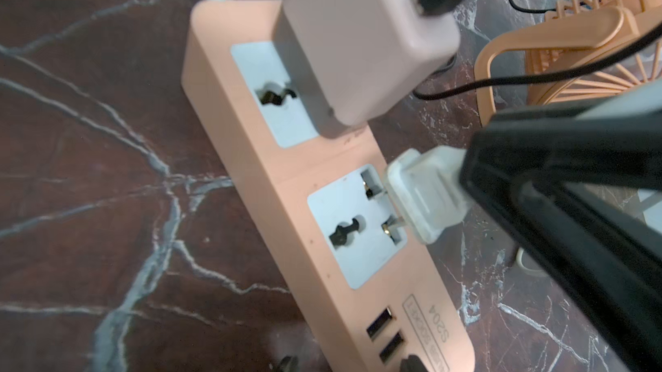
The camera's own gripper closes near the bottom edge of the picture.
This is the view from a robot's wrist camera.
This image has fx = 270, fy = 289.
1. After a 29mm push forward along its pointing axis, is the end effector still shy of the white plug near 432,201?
No
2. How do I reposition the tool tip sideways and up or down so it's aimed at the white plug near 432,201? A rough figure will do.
26mm to the right / 53mm up
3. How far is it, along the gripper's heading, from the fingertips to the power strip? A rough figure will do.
Around 13mm
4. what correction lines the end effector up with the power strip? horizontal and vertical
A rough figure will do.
5mm to the right / 26mm up
